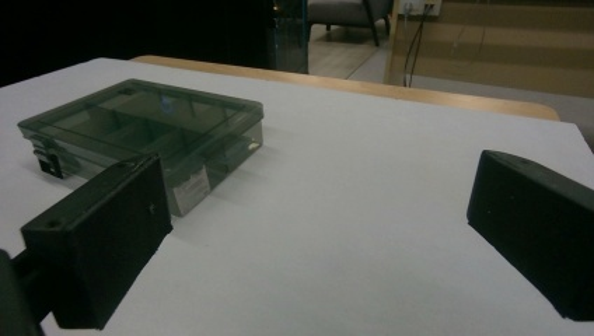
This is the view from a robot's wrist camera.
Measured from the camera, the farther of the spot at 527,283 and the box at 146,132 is the box at 146,132.
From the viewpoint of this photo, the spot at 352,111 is thirty-nine centimetres away.
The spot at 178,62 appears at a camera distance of sixty-five centimetres.
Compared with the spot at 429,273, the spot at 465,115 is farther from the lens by seventeen centimetres.
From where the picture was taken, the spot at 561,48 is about one hundred seventeen centimetres away.
